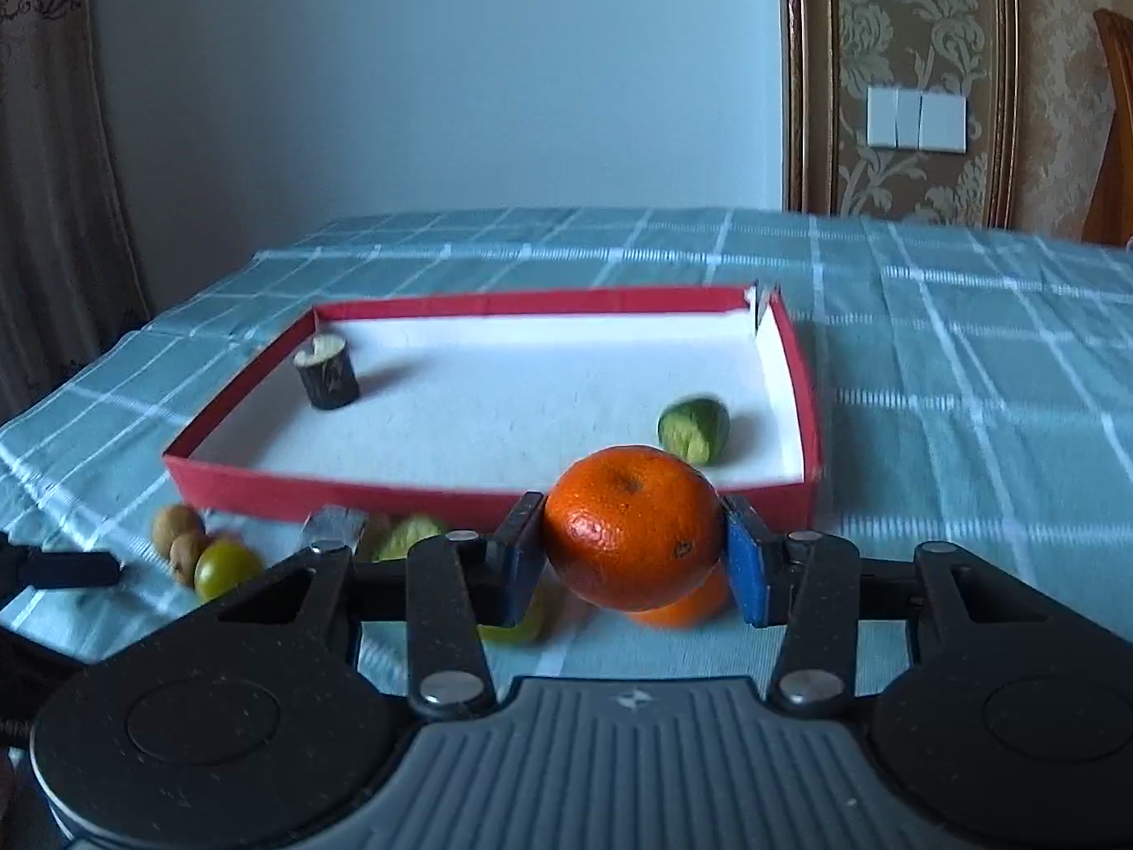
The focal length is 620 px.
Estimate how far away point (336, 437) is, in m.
0.311
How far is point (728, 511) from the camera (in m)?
0.133
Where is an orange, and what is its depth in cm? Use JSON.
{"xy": [632, 518], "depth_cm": 12.4}
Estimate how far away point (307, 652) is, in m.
0.054
